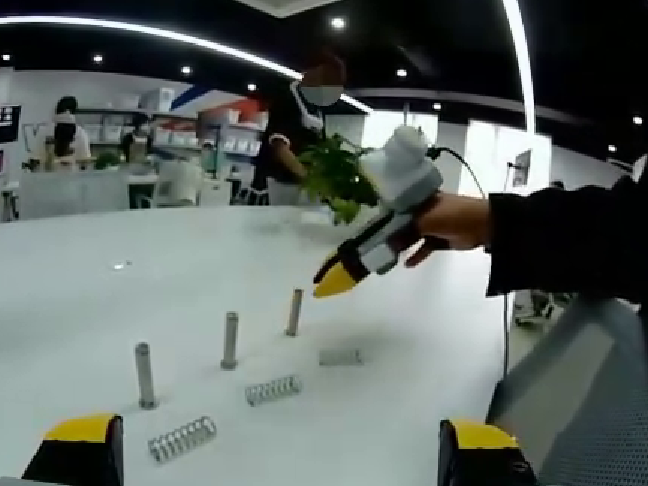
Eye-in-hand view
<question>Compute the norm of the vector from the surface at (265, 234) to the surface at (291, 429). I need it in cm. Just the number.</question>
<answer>74.6</answer>
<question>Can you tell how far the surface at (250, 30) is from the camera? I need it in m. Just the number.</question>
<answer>3.384</answer>
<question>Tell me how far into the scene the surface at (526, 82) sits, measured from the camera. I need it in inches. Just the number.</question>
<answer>106.7</answer>
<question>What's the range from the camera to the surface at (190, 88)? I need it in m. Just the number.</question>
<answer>4.240</answer>
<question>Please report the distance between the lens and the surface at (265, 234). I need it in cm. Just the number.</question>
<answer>93.0</answer>
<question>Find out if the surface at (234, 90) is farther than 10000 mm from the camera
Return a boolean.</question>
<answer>false</answer>
